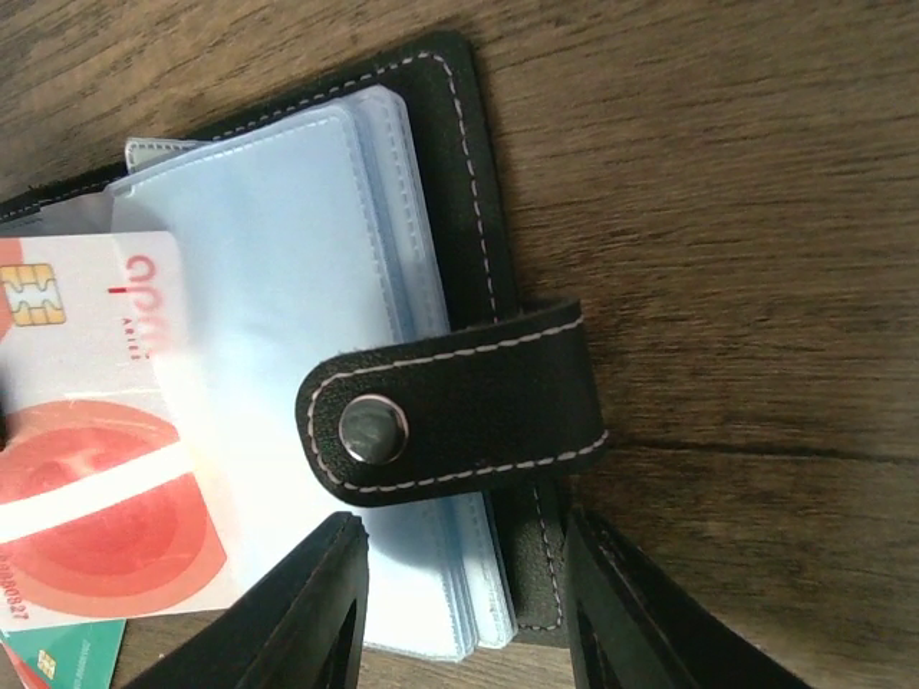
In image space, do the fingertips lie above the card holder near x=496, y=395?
no
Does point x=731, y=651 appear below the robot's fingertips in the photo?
yes
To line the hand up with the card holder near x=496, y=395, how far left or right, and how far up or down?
right by 0.4 centimetres, up by 3.5 centimetres
